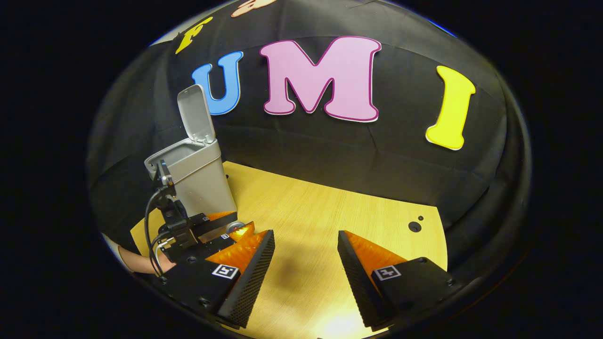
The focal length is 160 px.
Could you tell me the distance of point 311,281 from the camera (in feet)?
0.936

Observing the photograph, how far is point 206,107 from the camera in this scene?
0.279 metres

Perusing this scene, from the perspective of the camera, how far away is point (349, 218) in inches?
18.71

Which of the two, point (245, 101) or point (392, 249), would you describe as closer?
point (392, 249)

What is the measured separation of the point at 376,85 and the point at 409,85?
0.100 meters

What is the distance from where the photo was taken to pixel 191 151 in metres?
0.414

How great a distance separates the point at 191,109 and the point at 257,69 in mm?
265

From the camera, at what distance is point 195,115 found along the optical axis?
320 millimetres

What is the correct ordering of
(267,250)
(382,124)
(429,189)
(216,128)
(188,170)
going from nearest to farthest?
(267,250)
(188,170)
(382,124)
(429,189)
(216,128)

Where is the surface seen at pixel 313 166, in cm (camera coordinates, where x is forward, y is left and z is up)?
(58.1, -3.6, 3.2)

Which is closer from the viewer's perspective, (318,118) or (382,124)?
(382,124)

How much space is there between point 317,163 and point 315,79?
337 mm

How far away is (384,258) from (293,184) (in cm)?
56.9

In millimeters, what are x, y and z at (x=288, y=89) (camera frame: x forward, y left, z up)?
(398, 49, 298)

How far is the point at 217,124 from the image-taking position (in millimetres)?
590

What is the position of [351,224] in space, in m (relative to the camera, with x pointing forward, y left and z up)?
(0.452, -0.156, -0.192)

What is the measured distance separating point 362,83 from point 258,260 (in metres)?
0.458

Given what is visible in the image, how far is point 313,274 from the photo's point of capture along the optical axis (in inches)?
11.94

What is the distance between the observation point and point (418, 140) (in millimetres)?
348

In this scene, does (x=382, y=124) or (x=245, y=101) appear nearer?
(x=382, y=124)

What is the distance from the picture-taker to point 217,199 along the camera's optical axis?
0.391 metres

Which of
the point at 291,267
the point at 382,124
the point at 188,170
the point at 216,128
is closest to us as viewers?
the point at 188,170

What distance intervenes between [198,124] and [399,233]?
2.467 ft
